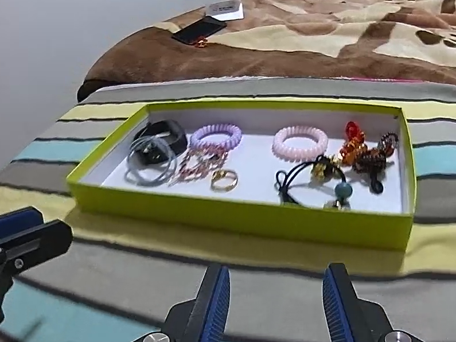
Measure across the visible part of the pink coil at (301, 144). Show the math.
Physical span ≈ 5.1 cm
Endpoints: (272, 144), (327, 144)
Span in the image = 327 - 272 = 55 px
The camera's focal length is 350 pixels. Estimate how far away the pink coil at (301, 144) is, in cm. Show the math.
Distance from the camera = focal length × physical span / span in the image = 350 × 5.1 / 55 = 32.5 cm
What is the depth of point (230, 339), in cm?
18.5
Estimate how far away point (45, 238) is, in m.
0.150
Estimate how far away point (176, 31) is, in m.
0.910
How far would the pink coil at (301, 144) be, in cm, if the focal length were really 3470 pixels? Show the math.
Distance from the camera = focal length × physical span / span in the image = 3470 × 5.1 / 55 = 321.8 cm
